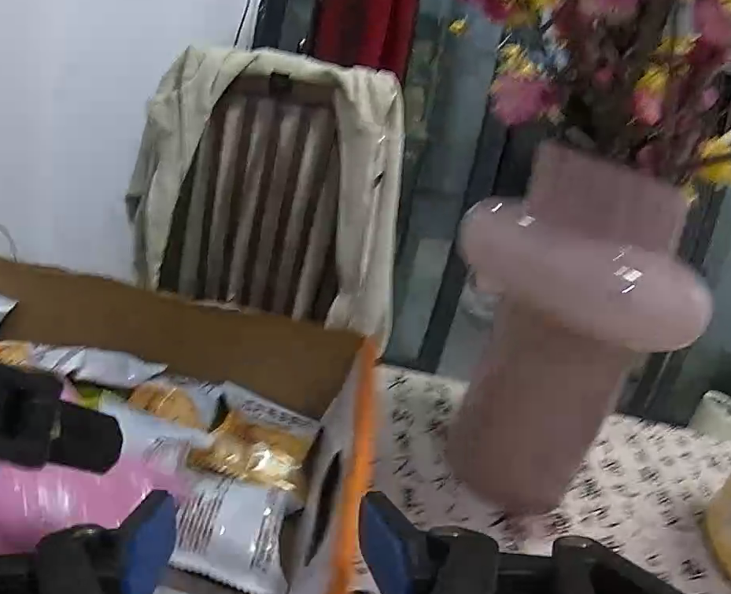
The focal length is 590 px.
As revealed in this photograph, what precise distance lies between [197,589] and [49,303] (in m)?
0.22

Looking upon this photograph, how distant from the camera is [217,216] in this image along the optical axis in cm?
112.9

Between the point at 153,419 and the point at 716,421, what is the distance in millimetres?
2113

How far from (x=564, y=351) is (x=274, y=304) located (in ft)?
3.04

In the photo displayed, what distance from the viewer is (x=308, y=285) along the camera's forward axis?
45.61 inches

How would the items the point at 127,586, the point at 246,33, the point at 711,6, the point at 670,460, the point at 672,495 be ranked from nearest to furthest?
the point at 127,586 < the point at 711,6 < the point at 672,495 < the point at 670,460 < the point at 246,33

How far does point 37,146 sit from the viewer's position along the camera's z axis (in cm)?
145.5

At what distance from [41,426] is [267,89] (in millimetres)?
1064

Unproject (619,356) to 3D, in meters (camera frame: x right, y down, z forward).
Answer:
(0.136, 0.028, 0.291)

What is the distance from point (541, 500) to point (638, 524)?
0.08 m

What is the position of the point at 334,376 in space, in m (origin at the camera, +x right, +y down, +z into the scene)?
(-0.017, 0.045, 0.333)

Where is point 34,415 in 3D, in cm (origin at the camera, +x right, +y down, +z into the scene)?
(-7.1, 2.4, 11.0)

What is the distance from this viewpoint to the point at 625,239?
27.2cm

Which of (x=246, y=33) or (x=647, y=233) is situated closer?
(x=647, y=233)

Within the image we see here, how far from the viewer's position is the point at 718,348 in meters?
2.05

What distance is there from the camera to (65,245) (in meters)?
1.58

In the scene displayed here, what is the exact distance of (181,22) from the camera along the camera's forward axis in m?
1.47

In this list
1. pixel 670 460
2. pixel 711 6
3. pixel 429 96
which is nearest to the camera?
pixel 711 6

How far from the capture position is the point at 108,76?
4.785 feet

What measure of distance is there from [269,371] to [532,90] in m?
0.21

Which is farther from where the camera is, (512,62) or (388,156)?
(388,156)

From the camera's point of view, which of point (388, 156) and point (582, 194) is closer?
point (582, 194)

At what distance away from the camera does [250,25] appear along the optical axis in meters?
1.53
